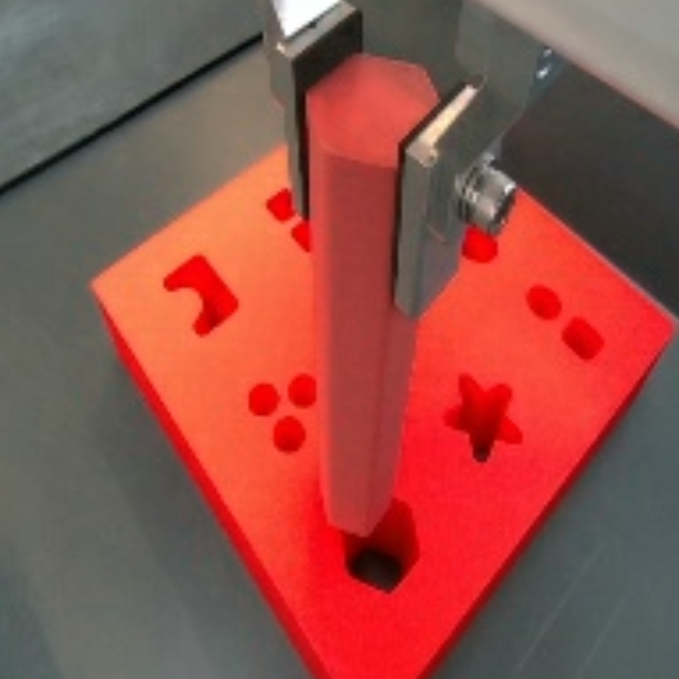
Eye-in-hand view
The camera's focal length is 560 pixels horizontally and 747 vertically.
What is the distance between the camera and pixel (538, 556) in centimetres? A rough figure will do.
28 centimetres or so.

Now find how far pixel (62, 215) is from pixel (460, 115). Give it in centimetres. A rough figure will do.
Somewhere around 36 centimetres.

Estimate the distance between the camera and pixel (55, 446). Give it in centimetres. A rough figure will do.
Close to 31 centimetres.

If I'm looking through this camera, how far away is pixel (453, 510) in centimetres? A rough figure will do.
The camera is 24 centimetres from pixel (453, 510).

